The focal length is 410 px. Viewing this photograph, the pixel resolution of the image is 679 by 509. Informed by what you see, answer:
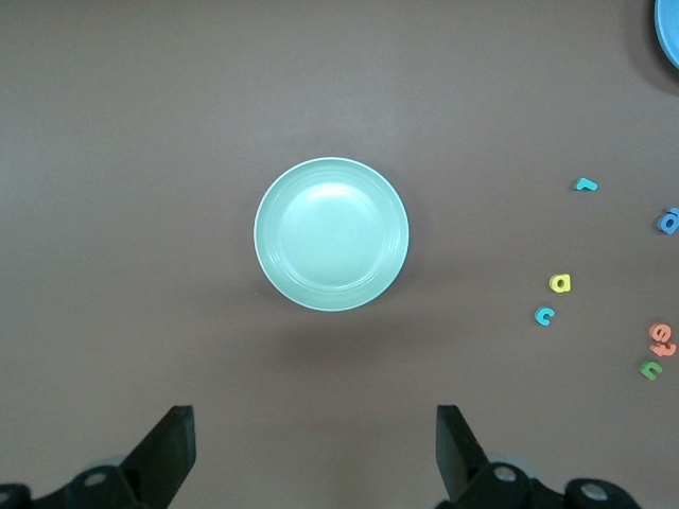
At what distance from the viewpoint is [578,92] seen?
52.3cm

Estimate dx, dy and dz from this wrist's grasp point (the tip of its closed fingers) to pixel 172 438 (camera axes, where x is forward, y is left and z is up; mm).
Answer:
(-34, 44, 5)

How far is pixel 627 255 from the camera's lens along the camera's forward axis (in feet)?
1.829

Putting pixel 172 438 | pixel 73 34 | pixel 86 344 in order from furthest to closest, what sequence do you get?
pixel 86 344 > pixel 73 34 > pixel 172 438

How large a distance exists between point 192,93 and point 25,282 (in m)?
0.346

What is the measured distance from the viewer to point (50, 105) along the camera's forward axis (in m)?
0.522

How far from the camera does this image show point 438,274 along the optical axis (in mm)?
560

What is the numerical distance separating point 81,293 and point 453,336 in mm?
519

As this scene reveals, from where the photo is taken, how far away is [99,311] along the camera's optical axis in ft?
1.856

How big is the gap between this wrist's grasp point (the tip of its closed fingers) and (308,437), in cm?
47.9

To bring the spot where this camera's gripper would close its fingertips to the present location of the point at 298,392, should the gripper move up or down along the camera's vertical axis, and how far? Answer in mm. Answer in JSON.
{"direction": "down", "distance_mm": 129}

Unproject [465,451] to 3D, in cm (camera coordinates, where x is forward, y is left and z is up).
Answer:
(11.8, -3.5, -5.5)

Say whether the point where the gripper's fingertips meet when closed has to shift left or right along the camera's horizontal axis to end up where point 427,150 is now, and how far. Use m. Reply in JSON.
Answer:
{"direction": "right", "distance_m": 0.120}

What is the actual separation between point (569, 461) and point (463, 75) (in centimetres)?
57.4

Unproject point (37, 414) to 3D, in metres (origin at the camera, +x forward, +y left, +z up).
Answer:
(0.590, 0.441, -0.224)

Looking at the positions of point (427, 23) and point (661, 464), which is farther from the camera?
point (661, 464)

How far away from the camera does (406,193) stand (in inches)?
21.36

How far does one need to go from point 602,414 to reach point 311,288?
1.519 feet

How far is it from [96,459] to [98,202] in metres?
0.380

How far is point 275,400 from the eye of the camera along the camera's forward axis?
588mm

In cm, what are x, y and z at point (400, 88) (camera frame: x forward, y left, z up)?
(52.1, -7.3, 21.7)

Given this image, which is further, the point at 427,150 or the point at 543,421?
the point at 543,421

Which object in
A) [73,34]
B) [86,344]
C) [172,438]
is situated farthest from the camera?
[86,344]

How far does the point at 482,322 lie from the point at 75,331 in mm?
568

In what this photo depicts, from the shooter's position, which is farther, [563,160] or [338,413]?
[338,413]

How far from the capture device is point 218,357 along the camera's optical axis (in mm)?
578

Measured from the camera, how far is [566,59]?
1.696 feet
